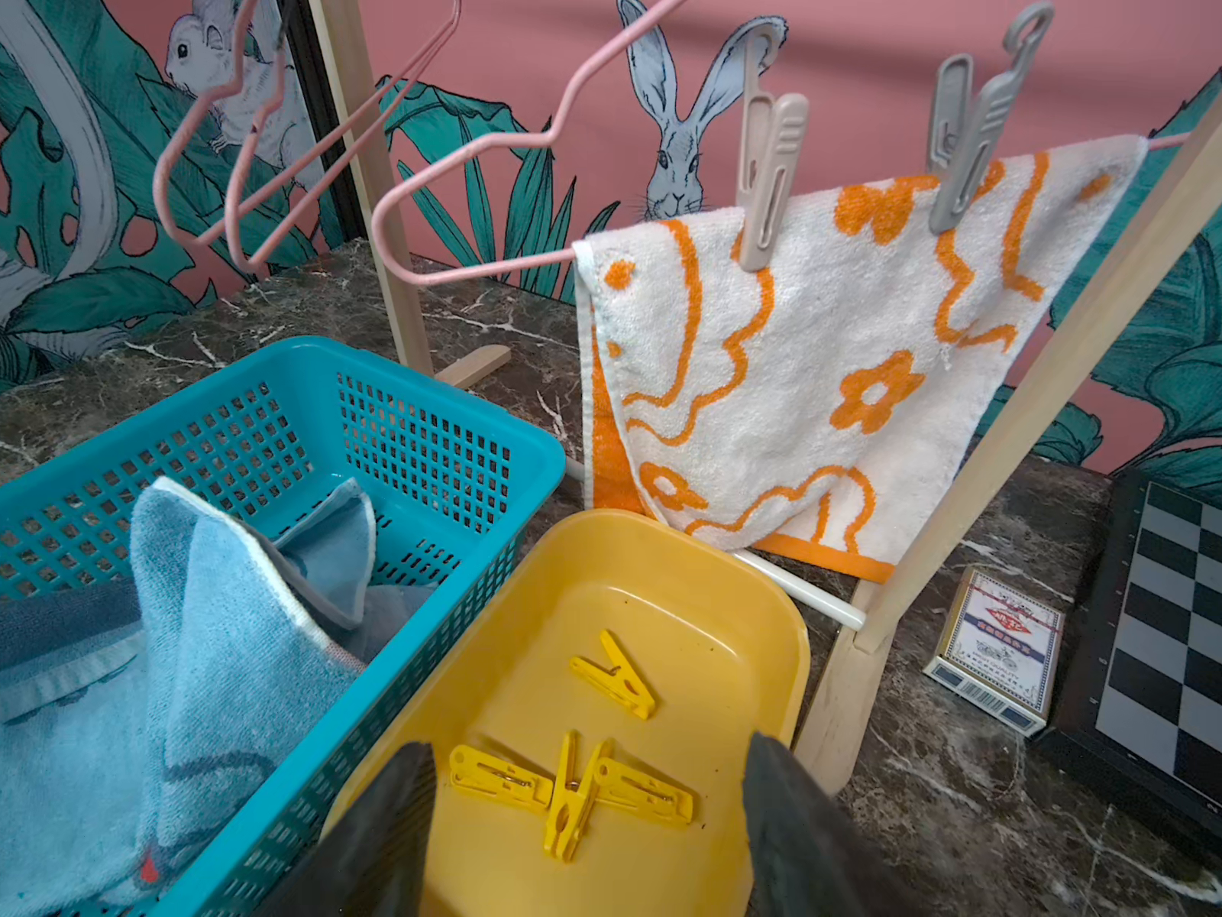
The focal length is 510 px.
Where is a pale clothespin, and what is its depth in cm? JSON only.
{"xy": [963, 131], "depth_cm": 20.7}
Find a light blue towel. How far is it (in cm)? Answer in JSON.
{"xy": [72, 804], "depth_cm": 24.1}
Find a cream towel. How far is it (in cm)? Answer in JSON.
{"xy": [790, 393], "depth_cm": 26.4}
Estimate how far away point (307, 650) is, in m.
0.202
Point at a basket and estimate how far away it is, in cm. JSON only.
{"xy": [311, 415], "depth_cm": 41.2}
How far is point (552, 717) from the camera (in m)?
0.303
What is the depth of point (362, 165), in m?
0.366
